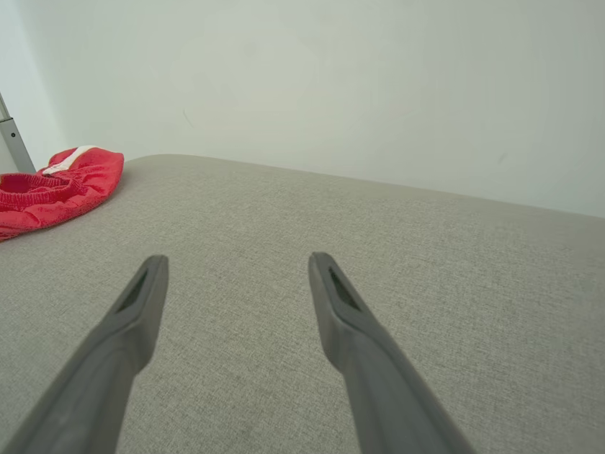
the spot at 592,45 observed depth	44.1 centimetres
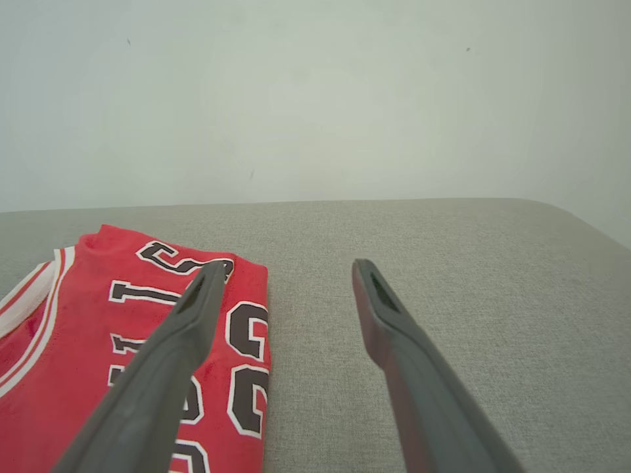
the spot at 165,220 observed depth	43.0 centimetres
